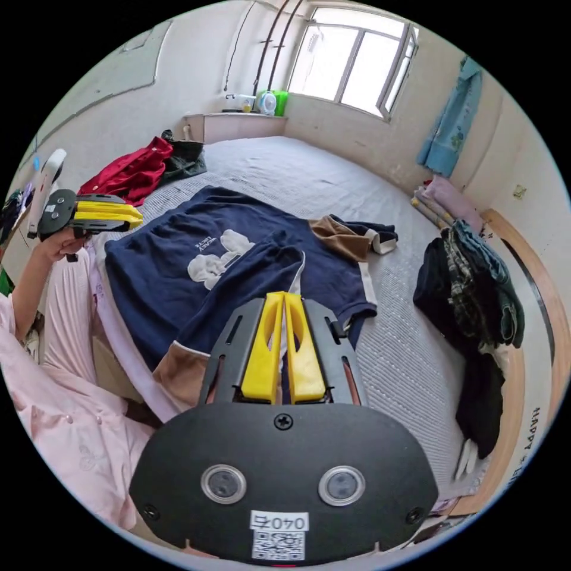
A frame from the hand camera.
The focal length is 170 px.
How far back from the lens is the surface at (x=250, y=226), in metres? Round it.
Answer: 0.41 m
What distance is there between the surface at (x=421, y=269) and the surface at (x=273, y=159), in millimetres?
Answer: 978 mm
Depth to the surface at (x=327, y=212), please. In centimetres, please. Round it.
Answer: 55 cm
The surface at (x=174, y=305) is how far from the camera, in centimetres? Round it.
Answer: 26 cm
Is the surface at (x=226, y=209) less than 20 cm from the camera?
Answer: no
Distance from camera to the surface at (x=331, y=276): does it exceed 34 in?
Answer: no
